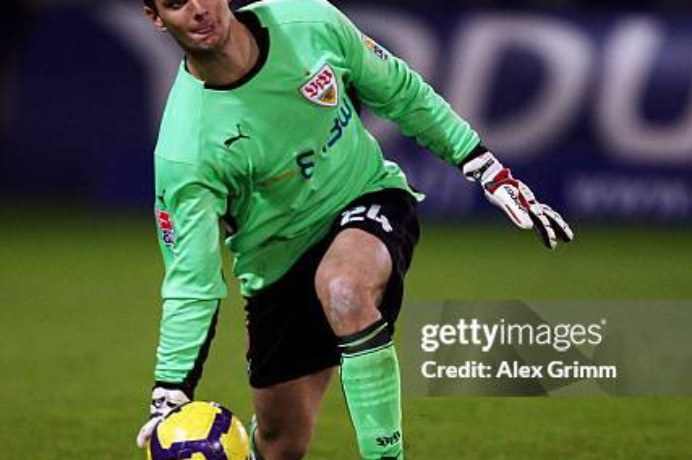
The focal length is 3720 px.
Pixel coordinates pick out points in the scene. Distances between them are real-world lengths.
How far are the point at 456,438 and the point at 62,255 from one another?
13.8 meters

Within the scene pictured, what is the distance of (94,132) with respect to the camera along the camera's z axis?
34.9 meters

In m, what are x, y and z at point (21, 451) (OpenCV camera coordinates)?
(-1.38, 0.94, 15.85)

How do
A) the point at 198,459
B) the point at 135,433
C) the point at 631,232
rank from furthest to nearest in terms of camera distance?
the point at 631,232 → the point at 135,433 → the point at 198,459

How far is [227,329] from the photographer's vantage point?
75.8 feet

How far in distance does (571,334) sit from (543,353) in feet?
0.42

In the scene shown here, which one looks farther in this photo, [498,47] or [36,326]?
[498,47]

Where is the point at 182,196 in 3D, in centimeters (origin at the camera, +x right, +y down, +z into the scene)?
(-53, -11, 1215)

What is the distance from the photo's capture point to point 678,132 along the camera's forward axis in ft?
109

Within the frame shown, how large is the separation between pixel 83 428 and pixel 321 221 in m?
4.22

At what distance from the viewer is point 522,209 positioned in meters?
12.8

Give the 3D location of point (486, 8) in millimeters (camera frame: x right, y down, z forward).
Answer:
(1293, -2029, 34174)

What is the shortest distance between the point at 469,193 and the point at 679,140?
1.99m

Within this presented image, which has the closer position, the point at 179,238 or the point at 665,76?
the point at 179,238

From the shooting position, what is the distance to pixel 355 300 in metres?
12.3

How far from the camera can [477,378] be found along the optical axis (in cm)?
1400

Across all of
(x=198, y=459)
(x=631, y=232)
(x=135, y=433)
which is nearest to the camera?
(x=198, y=459)

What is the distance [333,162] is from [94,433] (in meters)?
4.10

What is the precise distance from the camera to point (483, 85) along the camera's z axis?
1328 inches

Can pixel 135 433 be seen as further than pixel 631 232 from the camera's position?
No

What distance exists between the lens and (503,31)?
34.1 metres

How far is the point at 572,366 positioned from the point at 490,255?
1533 cm

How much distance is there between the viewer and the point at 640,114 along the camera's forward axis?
33308 millimetres
